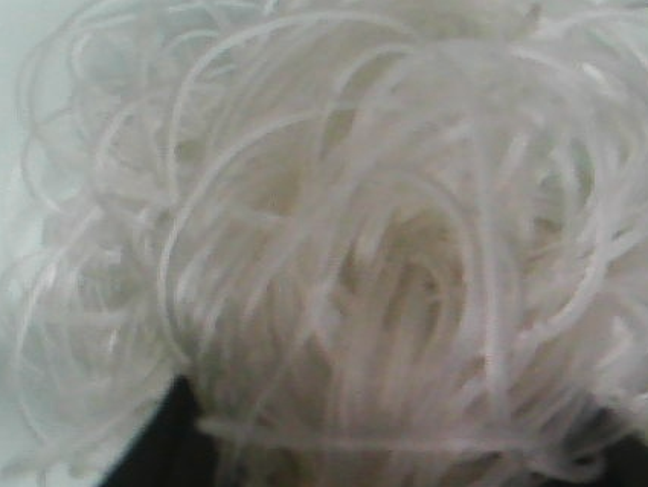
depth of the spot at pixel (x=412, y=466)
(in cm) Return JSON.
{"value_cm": 9}
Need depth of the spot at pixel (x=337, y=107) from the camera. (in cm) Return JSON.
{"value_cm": 11}
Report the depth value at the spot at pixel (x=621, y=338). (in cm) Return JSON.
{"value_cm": 10}
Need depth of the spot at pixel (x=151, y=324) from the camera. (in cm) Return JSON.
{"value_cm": 14}
